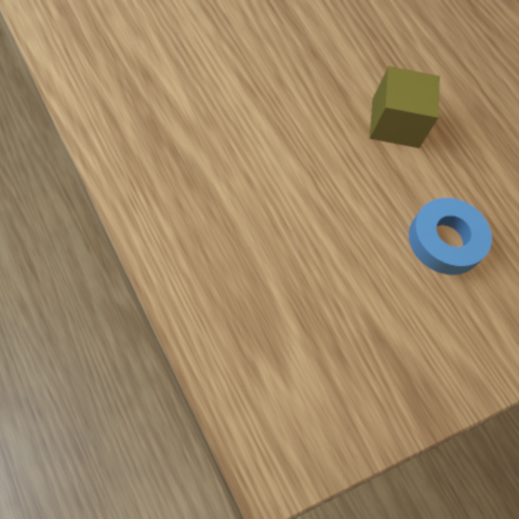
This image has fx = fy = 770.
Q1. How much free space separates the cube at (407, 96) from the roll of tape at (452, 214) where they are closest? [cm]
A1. around 6.7 cm

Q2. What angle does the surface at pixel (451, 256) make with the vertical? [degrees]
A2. around 90°

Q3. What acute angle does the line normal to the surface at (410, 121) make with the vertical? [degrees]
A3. around 90°

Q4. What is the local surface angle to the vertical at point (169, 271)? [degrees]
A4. around 90°

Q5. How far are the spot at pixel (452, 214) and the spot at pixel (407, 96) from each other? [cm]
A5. around 11.7 cm

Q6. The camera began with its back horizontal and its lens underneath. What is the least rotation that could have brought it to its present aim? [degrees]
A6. around 28°

